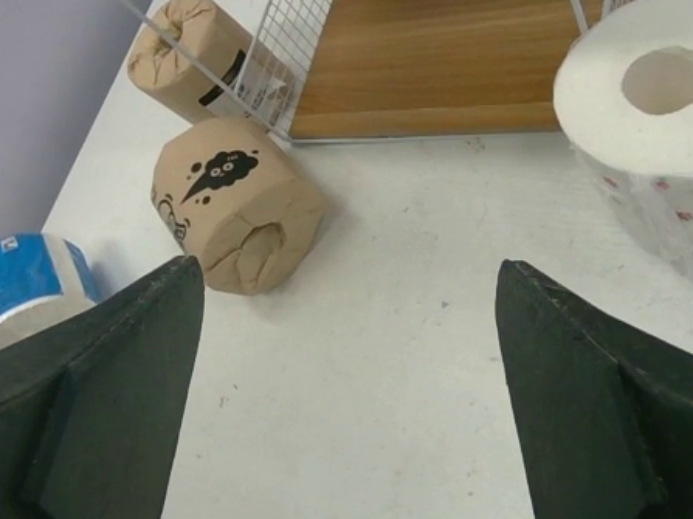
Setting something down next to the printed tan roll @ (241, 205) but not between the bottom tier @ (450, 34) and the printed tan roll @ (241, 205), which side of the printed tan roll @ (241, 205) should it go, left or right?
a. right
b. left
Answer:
b
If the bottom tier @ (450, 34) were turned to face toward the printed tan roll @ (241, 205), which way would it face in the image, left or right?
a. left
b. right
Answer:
a
